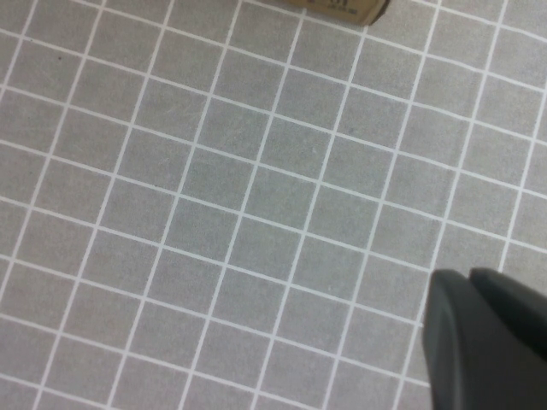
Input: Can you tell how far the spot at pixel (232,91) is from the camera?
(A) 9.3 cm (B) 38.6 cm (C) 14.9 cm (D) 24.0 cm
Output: (B) 38.6 cm
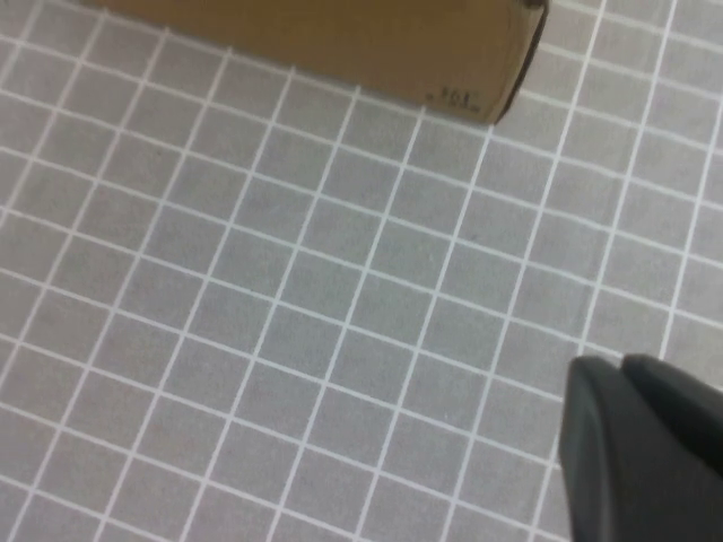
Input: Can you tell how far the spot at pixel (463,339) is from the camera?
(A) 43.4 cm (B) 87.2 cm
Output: (A) 43.4 cm
